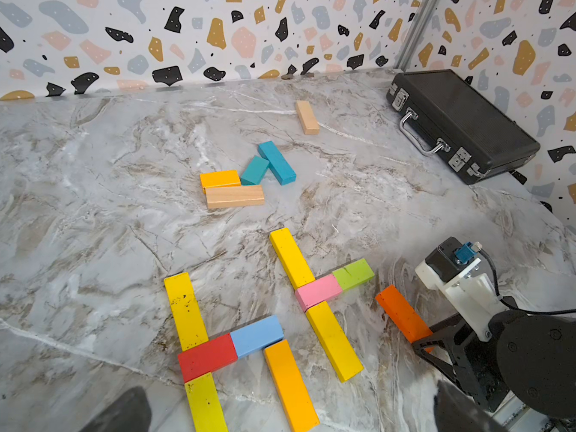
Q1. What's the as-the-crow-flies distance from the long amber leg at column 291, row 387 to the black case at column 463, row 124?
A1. 589 millimeters

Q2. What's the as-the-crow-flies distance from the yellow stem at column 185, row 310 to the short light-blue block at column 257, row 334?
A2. 90 millimeters

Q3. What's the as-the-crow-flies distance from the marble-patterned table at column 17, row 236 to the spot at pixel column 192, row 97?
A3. 372 millimeters

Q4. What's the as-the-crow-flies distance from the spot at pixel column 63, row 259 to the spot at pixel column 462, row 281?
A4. 463 millimeters

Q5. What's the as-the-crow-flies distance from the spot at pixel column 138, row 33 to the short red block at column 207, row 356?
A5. 543 millimeters

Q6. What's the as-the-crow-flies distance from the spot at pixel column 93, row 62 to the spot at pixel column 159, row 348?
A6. 503 millimeters

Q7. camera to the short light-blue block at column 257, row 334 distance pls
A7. 336 millimeters

